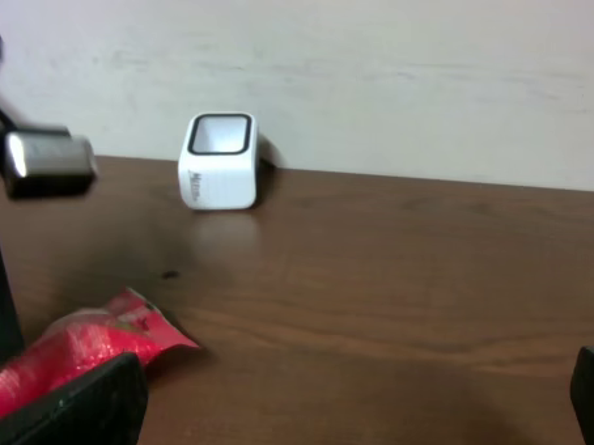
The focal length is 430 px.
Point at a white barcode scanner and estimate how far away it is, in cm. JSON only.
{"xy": [217, 161], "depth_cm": 47.8}
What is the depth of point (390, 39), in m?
0.52
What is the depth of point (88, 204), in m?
0.51
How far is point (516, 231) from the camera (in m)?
0.48
